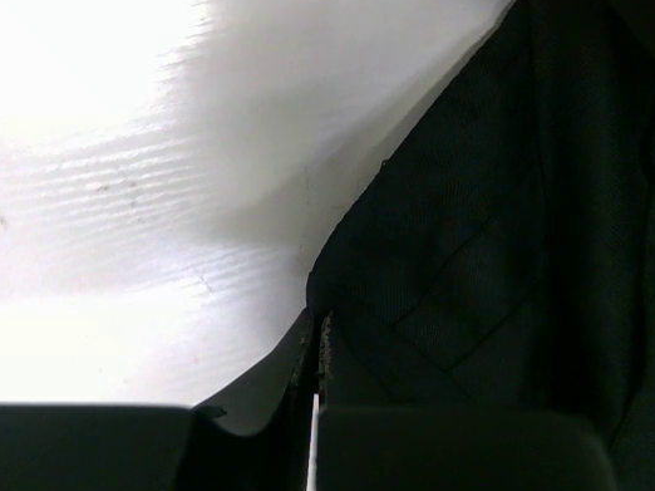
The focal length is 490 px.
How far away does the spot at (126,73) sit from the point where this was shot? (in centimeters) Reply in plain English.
In this image, the depth of the spot at (126,73) is roughly 13.7cm.
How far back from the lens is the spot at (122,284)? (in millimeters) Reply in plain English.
From the lens, the spot at (122,284) is about 165mm away.
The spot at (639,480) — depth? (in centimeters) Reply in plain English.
The spot at (639,480) lies at roughly 24.1cm from the camera.
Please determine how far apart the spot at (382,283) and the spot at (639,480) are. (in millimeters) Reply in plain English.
A straight line from the spot at (382,283) to the spot at (639,480) would be 186mm long.
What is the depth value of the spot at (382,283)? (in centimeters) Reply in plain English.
The spot at (382,283) sits 17.8cm from the camera.
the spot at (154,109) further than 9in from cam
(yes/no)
No
